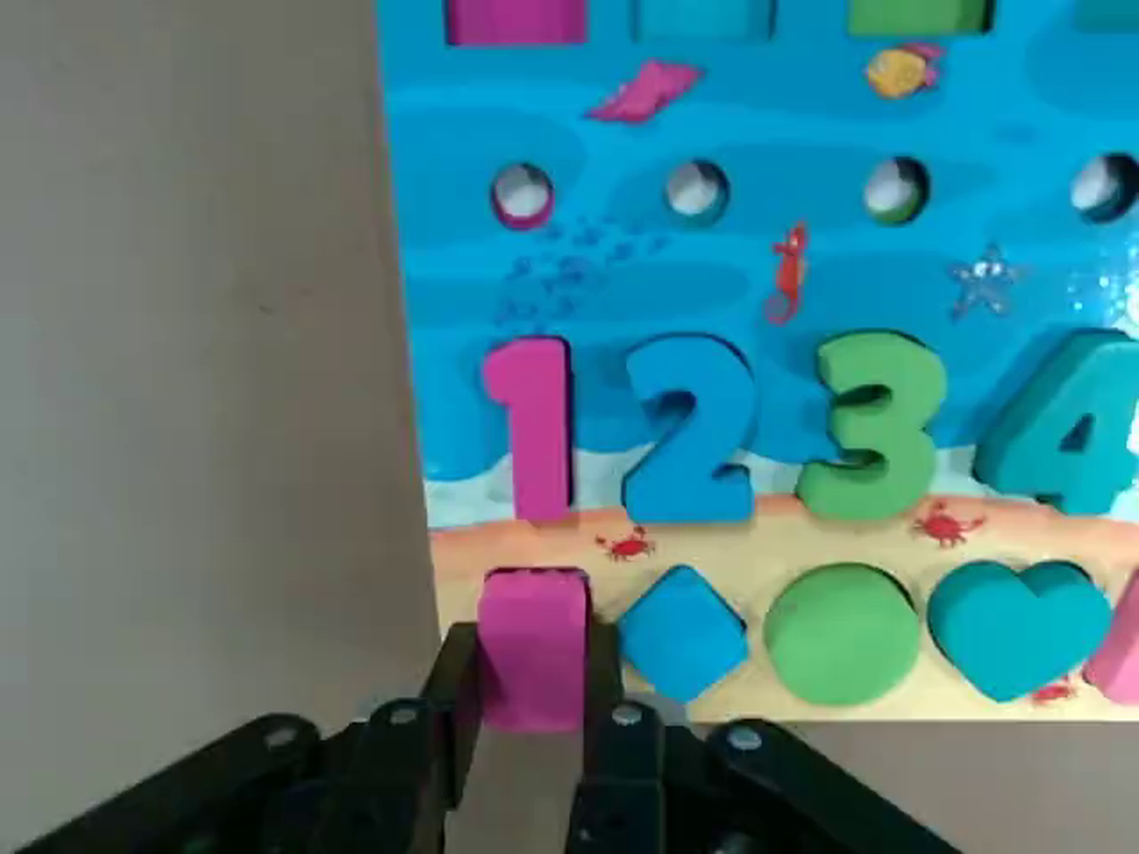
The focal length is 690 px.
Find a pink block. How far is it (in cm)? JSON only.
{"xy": [531, 609], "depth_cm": 14.2}
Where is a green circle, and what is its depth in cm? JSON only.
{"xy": [840, 630], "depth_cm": 15.0}
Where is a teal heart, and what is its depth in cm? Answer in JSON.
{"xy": [1015, 630], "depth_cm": 14.8}
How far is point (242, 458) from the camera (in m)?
0.154
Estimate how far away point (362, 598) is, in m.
0.165
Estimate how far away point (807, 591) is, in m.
0.149
